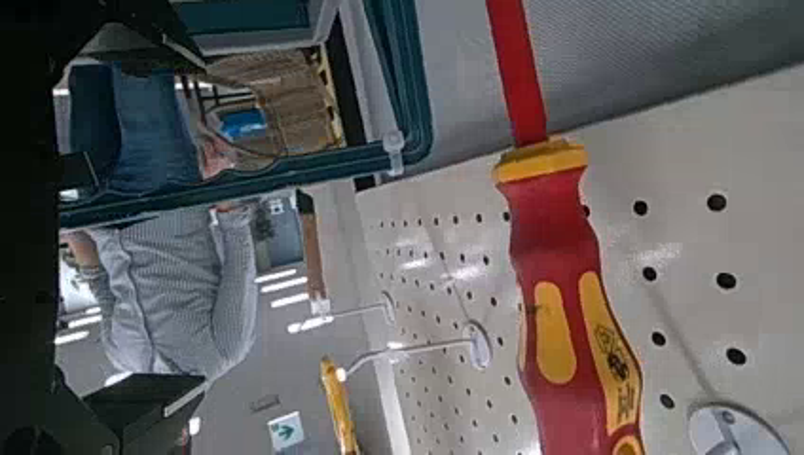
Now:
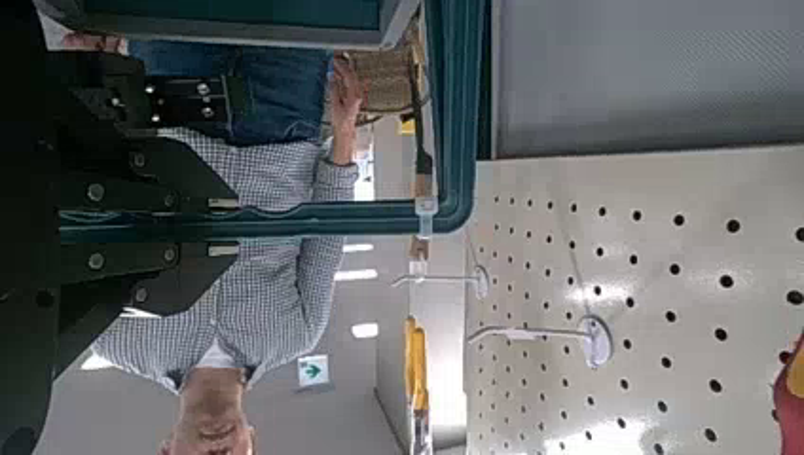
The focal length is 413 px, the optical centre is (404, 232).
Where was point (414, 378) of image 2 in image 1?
[337, 418]
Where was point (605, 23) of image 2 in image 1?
[430, 48]
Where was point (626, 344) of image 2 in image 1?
[500, 341]
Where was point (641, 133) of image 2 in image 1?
[477, 142]
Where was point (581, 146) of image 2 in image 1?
[438, 162]
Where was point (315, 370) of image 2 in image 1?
[289, 430]
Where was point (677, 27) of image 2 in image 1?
[478, 44]
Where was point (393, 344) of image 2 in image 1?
[362, 383]
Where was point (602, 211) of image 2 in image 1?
[455, 220]
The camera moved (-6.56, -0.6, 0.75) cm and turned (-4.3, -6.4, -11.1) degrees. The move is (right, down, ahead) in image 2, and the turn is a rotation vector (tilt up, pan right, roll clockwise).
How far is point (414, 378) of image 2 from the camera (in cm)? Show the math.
Same point in image 1: (337, 418)
Lens distortion: small
Corrected for the turn = (337, 418) rotated by (4.3, 6.4, 11.1) degrees = (355, 368)
Parallax in x = 355 - 414 = -59 px
Pixels from centre = 355 - 404 = -49 px
Depth = (focal length * move right - pixels from centre * move ahead) / parallax = (413 * (-6.56) - (-49) * 0.75) / (-59) = (-2709.28 - (-36.75)) / (-59) = -2672.53 / (-59) = 45.3 cm
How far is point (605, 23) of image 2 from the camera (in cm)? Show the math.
Same point in image 1: (430, 48)
Lens distortion: small
Corrected for the turn = (430, 48) rotated by (4.3, 6.4, 11.1) degrees = (519, 19)
Parallax in x = 519 - 605 = -86 px
Pixels from centre = 519 - 404 = 115 px
Depth = (focal length * move right - pixels from centre * move ahead) / parallax = (413 * (-6.56) - 115 * 0.75) / (-86) = (-2709.28 - 86.25) / (-86) = -2795.53 / (-86) = 32.5 cm
